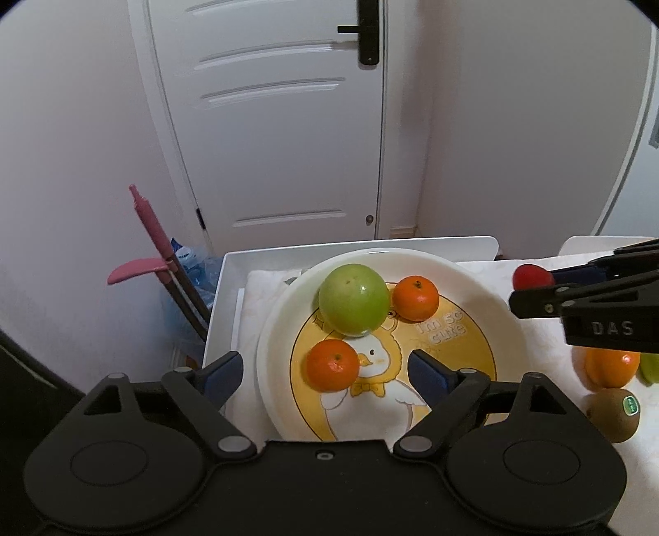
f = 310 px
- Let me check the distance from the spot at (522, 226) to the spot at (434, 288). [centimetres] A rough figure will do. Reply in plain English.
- The Euclidean distance from the spot at (522, 226) to the spot at (434, 288) measures 53 centimetres.
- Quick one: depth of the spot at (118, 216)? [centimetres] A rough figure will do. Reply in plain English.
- The spot at (118, 216) appears at a camera distance of 72 centimetres.
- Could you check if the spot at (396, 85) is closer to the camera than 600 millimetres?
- no
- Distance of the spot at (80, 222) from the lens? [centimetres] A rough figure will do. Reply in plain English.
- The camera is separated from the spot at (80, 222) by 55 centimetres.
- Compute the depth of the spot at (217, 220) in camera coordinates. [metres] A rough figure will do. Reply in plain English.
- The spot at (217, 220) is at a depth of 1.25 metres.
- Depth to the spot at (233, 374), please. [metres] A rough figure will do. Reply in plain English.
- Seen from the camera, the spot at (233, 374) lies at a depth of 0.13 metres.
